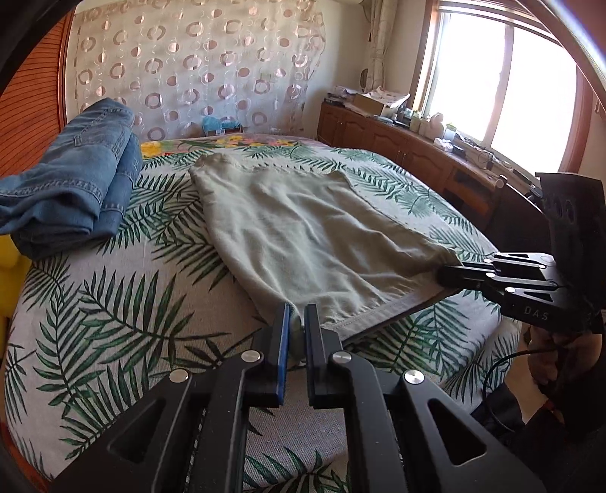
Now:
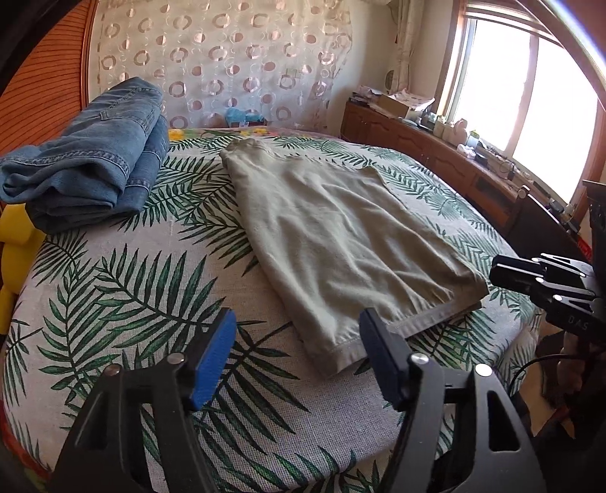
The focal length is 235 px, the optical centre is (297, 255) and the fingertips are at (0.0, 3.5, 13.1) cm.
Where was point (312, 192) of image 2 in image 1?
[276, 203]
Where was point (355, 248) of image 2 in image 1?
[316, 256]
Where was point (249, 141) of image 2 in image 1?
[216, 155]
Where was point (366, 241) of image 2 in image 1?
[328, 247]
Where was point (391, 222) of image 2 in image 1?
[354, 226]
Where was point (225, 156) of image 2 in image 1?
[193, 173]
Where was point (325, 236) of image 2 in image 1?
[287, 246]
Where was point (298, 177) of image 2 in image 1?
[263, 189]
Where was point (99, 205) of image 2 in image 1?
[77, 231]
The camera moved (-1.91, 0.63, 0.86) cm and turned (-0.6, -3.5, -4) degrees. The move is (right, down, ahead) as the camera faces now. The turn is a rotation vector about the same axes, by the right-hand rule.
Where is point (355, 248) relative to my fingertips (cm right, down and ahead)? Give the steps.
Match in image 1: (316, 256)
Lens distortion: small
Corrected for the turn = (316, 256) rotated by (0.6, 3.5, 4) degrees = (330, 255)
Disparity in x = 330 − 355 = -25 px
Pixels from centre = 330 − 297 = 33 px
Depth = (focal length × move right − pixels from centre × move ahead) / disparity = (235 × (-1.91) − 33 × 0.86) / (-25) = (-448.85 − 28.38) / (-25) = -477.23 / (-25) = 19.1 cm
Right of the camera = (x − centre x) × depth / focal length = (355 − 297) × 19.1 / 235 = 4.7 cm
Down from the camera = (y − centre y) × depth / focal length = (248 − 255) × 19.1 / 235 = -0.6 cm
Offset = (right, down, depth) − fingertips = (4.7, -0.6, 19.1) − (0.0, 3.5, 13.1) = (4.7, -4.1, 6.0) cm
Would closing now pinch that exact spot? no
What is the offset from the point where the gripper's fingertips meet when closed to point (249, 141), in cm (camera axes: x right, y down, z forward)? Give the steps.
Match in image 1: (216, 155)
Lens distortion: too large to triangulate
Depth ≈ 29.7 cm
Right of the camera ≈ -6.8 cm
Down from the camera ≈ -16.0 cm
Offset = (right, down, depth) − fingertips = (-6.8, -16.0, 29.7) − (0.0, 3.5, 13.1) = (-6.8, -19.5, 16.6) cm
Would closing now pinch that exact spot? no
